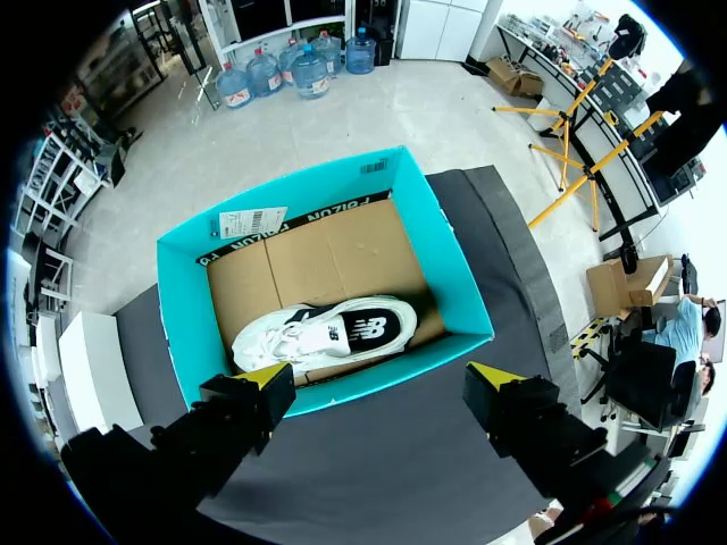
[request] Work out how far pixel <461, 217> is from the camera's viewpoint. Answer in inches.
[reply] Roughly 18.0 in from the viewpoint.
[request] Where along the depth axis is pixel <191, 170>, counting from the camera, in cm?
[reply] About 127.0 cm.
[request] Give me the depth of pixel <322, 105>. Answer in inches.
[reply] Estimated at 57.8 in.
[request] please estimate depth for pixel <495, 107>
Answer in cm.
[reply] Close to 157.9 cm.
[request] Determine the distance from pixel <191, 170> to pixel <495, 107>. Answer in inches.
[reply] Looks like 104.2 in.
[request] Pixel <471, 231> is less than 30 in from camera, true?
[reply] yes
